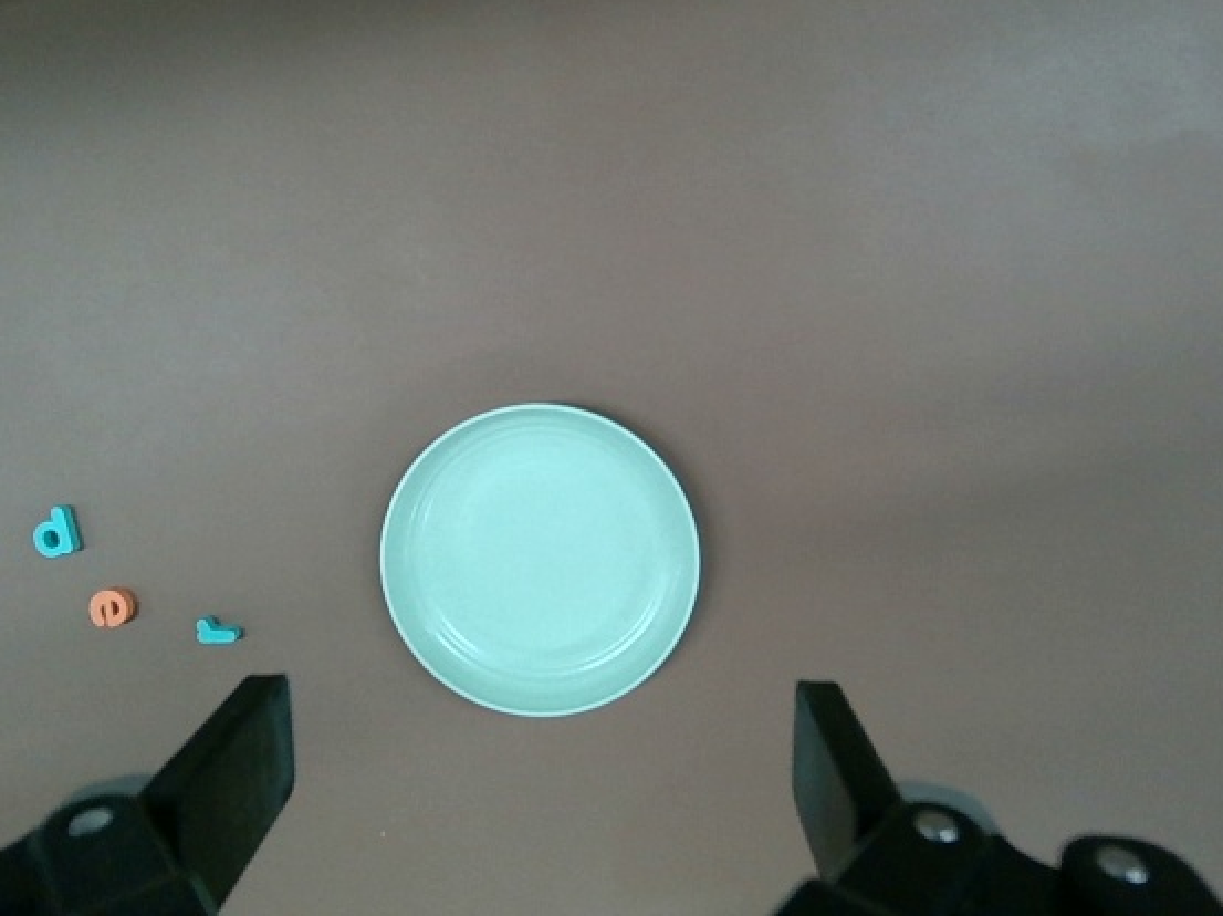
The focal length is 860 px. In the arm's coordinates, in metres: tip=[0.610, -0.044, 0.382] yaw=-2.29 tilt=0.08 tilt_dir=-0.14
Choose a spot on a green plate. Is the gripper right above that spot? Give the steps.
Green plate: at (540, 540)
Going straight down, the gripper lands at: (609, 452)
Gap right in the picture ≈ -0.045 m
Gap up in the picture ≈ -0.058 m
Picture right, in the arm's axes = (cos(yaw), sin(yaw)) = (cos(-2.29), sin(-2.29)) = (-0.659, -0.752)
Picture up, in the arm's axes = (-sin(yaw), cos(yaw)) = (0.752, -0.659)
Move = gap right · picture right + gap up · picture up = -0.045 · (-0.659, -0.752) + (-0.058) · (0.752, -0.659) = (-0.014, 0.072) m
Target = tip + move = (0.610, -0.044) + (-0.014, 0.072) = (0.596, 0.028) m
Length of the move = √((-0.014)² + 0.072²) = 0.073 m
Lined up (within 0.02 m)? 0.073 ≥ 0.02, so no
